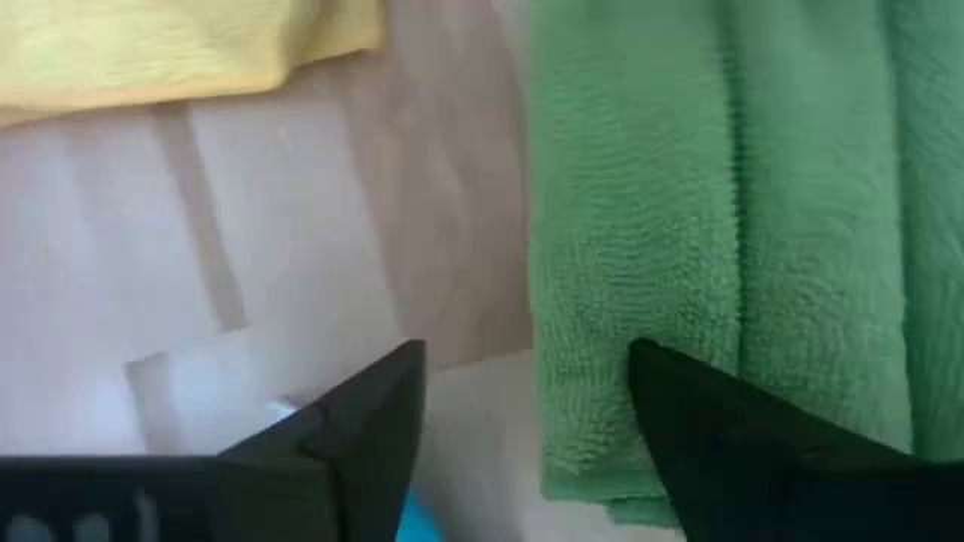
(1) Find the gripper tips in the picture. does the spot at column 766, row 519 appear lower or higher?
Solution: lower
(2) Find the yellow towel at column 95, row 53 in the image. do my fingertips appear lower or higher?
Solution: lower
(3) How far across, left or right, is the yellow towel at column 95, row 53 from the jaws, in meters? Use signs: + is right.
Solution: -0.12
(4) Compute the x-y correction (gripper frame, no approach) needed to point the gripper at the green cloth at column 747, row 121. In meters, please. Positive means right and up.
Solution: [0.04, 0.05]
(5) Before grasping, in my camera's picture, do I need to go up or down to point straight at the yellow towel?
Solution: up
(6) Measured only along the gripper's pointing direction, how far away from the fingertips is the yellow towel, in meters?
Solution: 0.05
